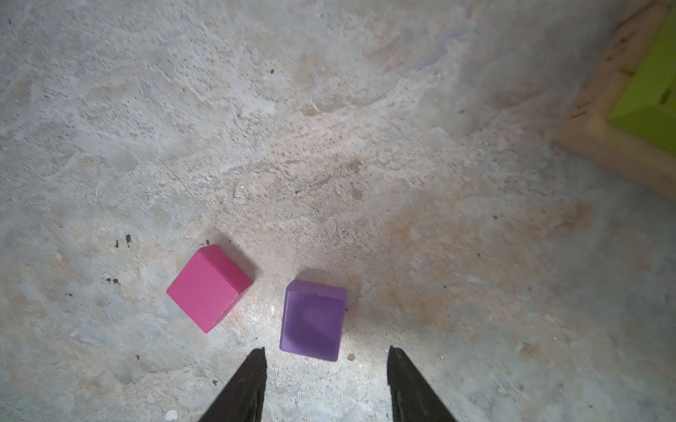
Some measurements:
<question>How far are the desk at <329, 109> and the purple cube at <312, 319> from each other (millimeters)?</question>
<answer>97 millimeters</answer>
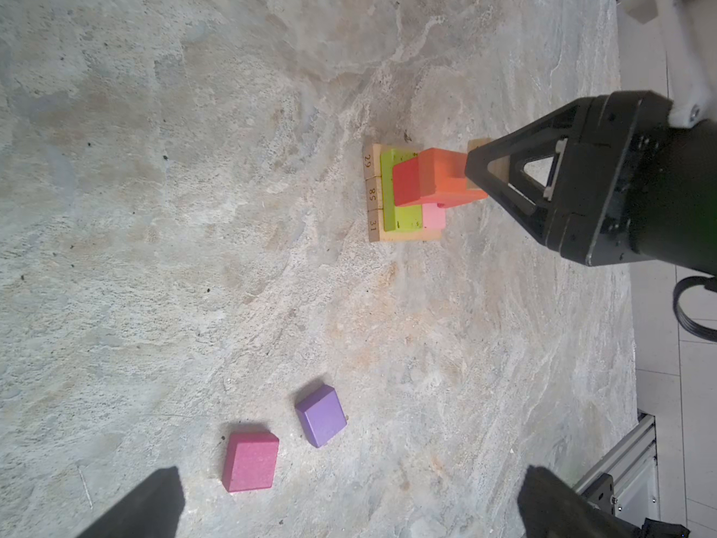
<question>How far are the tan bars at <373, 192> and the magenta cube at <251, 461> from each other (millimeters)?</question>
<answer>207 millimeters</answer>
